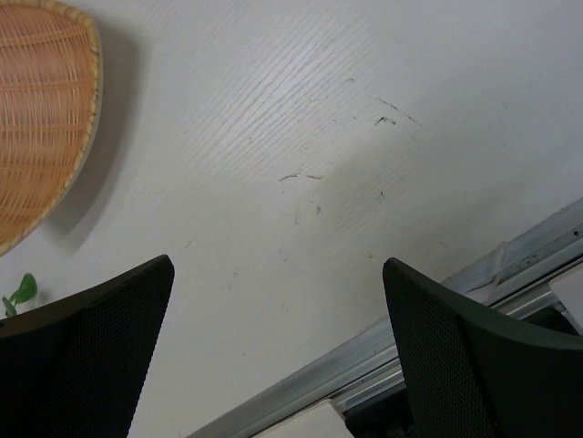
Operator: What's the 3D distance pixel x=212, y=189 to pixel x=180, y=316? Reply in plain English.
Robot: My estimate is 0.133 meters.
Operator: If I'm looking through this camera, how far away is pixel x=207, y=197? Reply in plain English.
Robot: Approximately 0.314 meters.
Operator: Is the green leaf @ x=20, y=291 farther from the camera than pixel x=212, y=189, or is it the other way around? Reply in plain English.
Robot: The green leaf @ x=20, y=291, by depth.
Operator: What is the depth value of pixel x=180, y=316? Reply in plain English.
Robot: I'd say 0.350 meters.
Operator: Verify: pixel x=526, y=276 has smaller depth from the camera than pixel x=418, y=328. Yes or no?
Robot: No
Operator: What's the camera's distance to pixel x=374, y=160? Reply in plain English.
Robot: I'd say 0.268 meters.
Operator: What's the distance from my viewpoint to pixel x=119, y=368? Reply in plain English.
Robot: Looks like 0.105 meters.
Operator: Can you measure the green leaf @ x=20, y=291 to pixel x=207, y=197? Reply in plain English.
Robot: approx 0.268 meters
